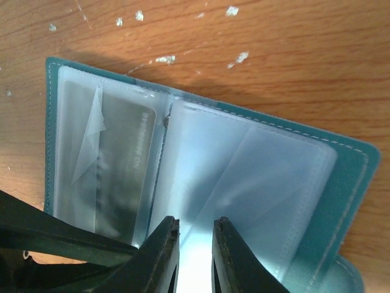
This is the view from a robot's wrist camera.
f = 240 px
How do I get my jaws over to the grey credit card @ (122, 165)? Need all three directions. Give it in inches.

left by 1.5, up by 0.4, forward by 1.1

